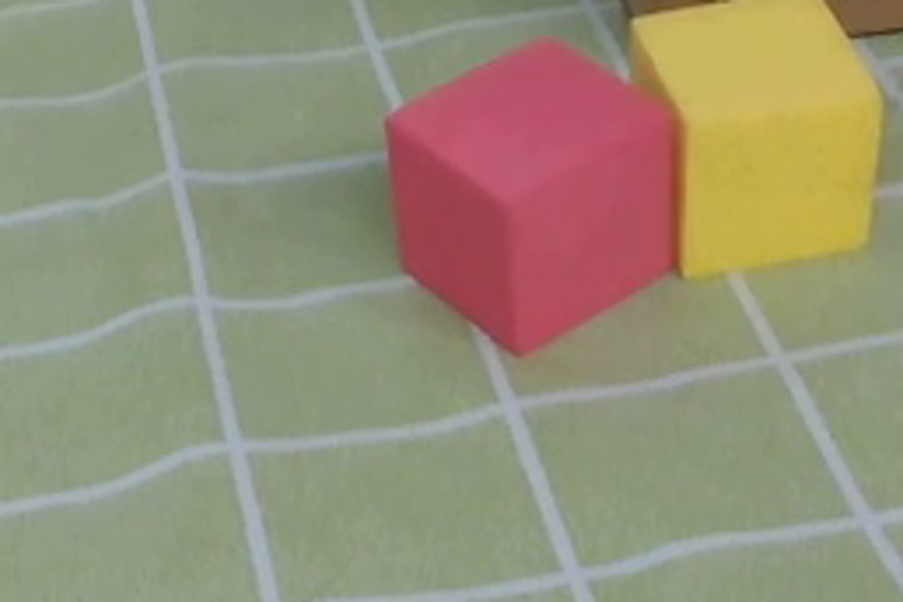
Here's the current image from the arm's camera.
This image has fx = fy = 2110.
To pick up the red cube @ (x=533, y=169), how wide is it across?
58 mm.
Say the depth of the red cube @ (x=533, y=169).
363 mm.
